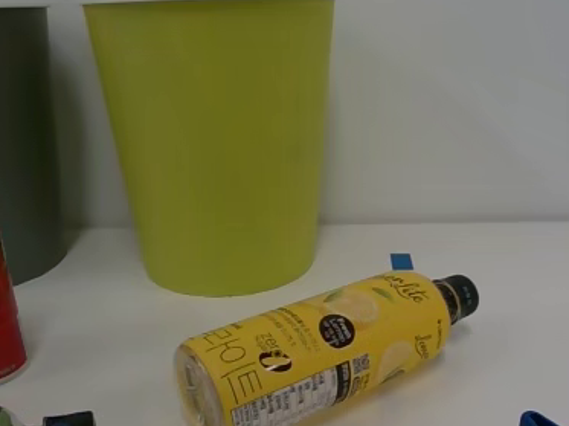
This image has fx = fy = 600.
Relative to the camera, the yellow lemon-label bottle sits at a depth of 318 millimeters.
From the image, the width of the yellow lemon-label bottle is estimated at 65 millimeters.
